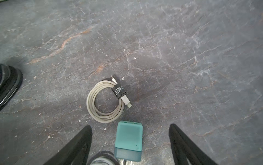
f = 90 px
> Quick check: fingertips to the teal plug adapter at pixel (128, 140), along the approach axis, how far in metres? Tell me briefly.
0.024 m along the approach axis.
> In the wrist view, how should the gripper be shifted to sit in line with the teal plug adapter at pixel (128, 140) in metres? Tell me briefly.
Translate 0.001 m to the left and 0.051 m down.
